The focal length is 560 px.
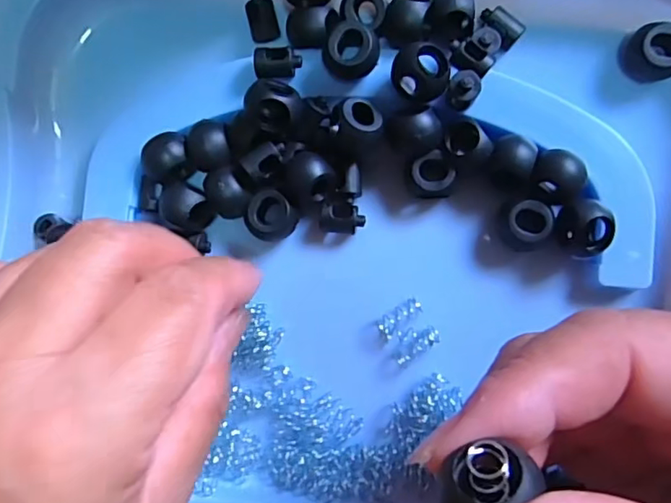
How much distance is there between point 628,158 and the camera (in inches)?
7.09

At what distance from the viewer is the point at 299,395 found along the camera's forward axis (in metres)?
0.193

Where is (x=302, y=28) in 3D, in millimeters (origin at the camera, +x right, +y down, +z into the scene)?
(-11, -73, 184)

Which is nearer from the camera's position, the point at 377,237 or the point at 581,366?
the point at 581,366

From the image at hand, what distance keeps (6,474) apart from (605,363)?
0.113m

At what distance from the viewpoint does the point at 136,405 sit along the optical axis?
0.120 metres

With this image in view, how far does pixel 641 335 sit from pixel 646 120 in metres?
0.114

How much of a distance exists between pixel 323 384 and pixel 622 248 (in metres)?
0.107

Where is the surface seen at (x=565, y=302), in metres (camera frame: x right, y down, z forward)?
(0.077, 0.017, 0.188)

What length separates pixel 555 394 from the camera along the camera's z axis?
102 millimetres

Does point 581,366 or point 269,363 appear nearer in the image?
point 581,366

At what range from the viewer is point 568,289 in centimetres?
18.8

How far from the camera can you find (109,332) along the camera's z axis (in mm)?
125

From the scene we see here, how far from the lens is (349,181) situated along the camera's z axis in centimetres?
18.7

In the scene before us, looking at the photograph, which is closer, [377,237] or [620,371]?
[620,371]

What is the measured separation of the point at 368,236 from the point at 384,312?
0.026 meters

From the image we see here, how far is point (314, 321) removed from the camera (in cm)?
19.3

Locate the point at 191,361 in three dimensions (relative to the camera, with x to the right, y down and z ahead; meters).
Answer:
(-0.033, 0.025, 0.132)

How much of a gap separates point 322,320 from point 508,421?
0.324 feet

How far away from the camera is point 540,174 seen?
0.175 m
